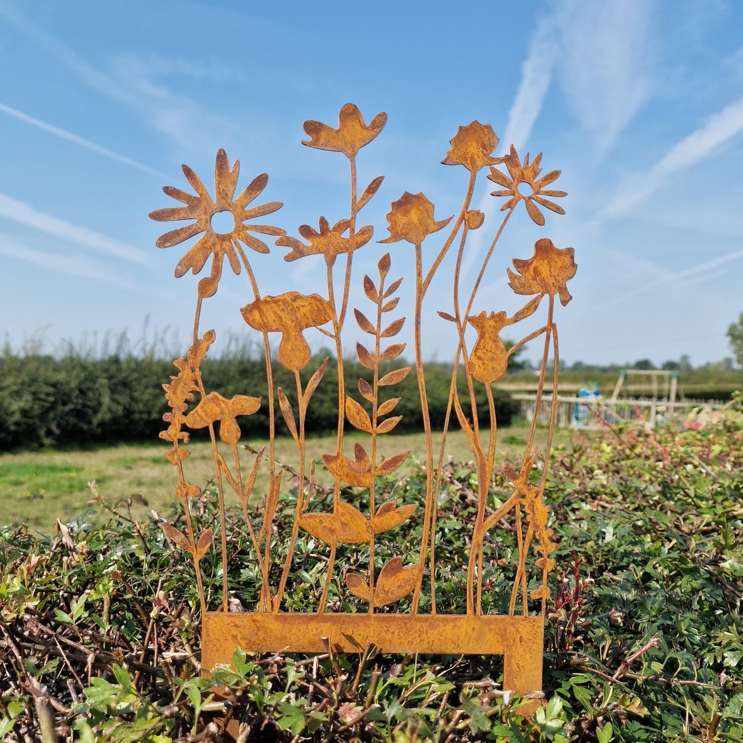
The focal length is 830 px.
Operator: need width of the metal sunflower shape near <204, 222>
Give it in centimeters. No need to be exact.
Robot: 13
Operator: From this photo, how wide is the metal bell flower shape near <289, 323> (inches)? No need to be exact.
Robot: 3
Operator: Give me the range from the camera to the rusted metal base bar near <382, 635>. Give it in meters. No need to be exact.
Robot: 0.82
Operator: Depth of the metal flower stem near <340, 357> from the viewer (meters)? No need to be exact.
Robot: 0.83
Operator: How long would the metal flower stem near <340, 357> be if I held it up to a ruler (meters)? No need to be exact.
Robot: 0.45
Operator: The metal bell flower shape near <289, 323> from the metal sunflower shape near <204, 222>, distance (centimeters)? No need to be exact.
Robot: 13
